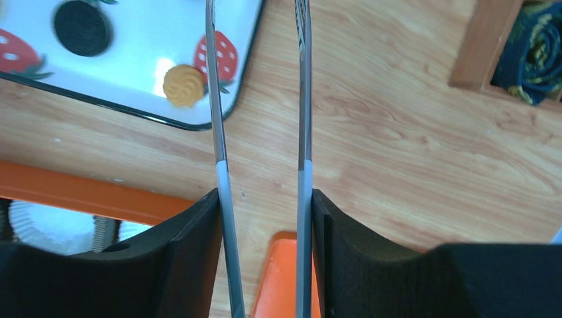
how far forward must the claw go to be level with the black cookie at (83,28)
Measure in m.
About 0.172 m.
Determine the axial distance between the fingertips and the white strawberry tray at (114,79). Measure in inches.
About 6.0 in.
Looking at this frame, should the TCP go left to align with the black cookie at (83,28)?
Yes.
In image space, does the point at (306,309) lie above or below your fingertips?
Below.
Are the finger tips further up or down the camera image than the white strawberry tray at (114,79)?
Down.
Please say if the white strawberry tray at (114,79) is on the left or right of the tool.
Left.
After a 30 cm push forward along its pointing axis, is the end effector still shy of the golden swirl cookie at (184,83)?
No.
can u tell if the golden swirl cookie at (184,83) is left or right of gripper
Left.
